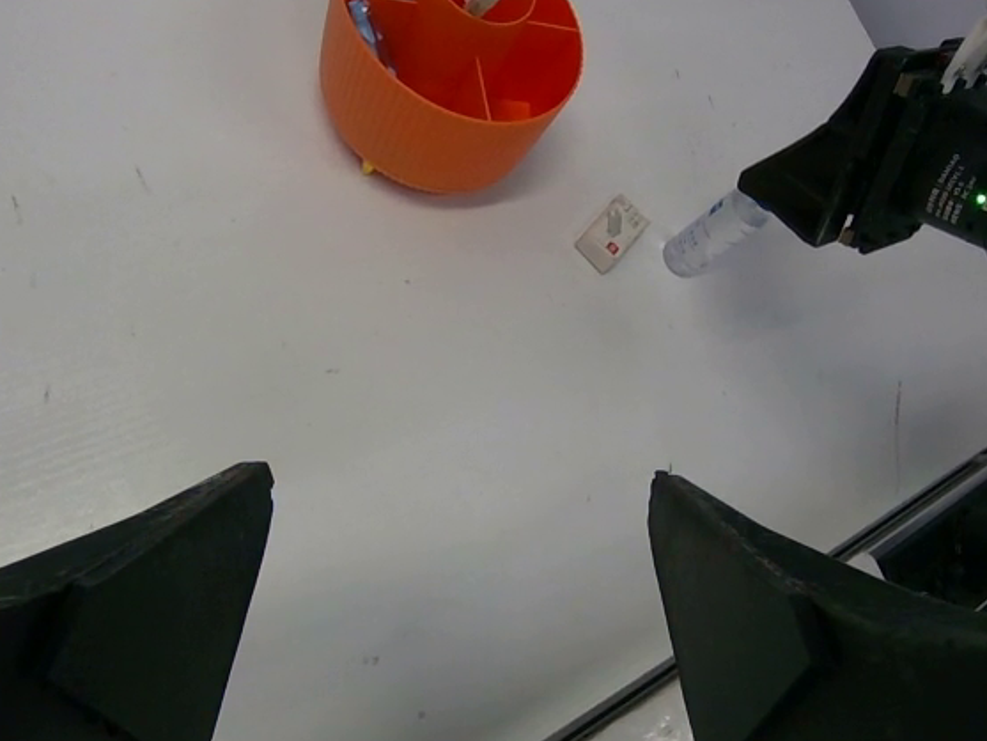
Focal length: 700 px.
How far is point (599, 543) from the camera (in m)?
0.436
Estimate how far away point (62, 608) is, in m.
0.076
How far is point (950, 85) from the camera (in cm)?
32.0
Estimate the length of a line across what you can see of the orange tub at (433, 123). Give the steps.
Actual size ≈ 15.3 cm
Edge pixels: (319, 84), (578, 84)
Size in pixels = 578 - 319 = 259 px
